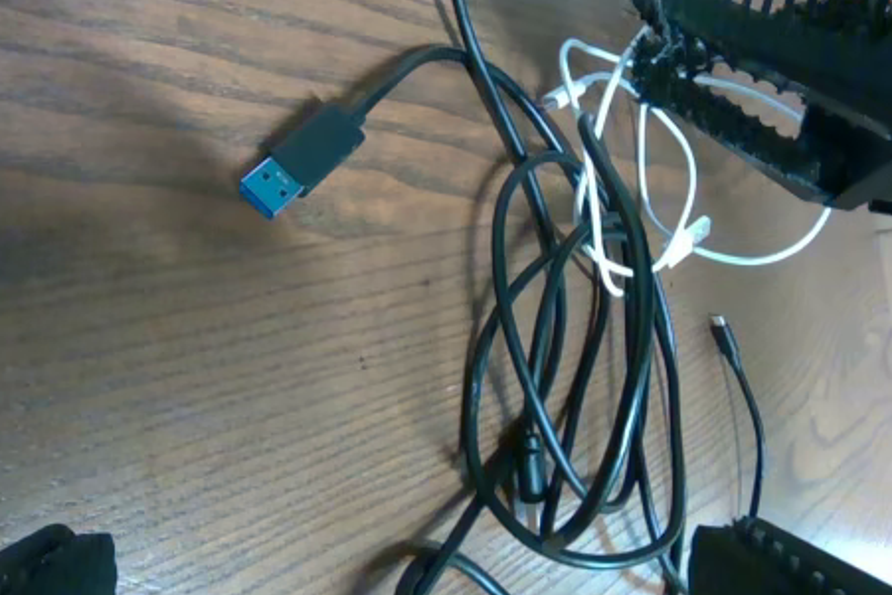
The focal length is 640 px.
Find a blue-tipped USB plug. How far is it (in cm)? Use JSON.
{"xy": [325, 139], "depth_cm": 18.0}
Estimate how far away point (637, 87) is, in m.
0.228
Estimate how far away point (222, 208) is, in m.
0.162
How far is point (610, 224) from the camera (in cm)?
28.3
